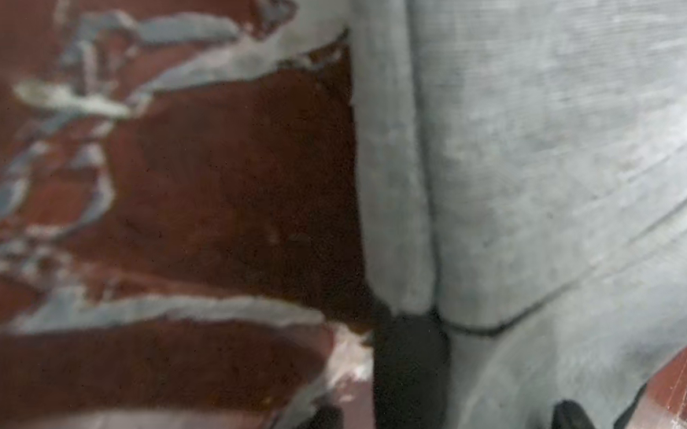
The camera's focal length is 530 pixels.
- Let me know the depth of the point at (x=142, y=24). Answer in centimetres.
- I'd estimate 6.3 centimetres.
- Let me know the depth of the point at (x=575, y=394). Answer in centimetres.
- Its depth is about 10.3 centimetres.
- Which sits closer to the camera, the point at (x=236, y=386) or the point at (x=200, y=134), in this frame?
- The closer one is the point at (x=200, y=134).
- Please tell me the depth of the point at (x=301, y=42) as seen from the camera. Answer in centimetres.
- Depth: 7.4 centimetres.
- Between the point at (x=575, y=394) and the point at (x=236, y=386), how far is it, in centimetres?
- Best guess: 6.3 centimetres.
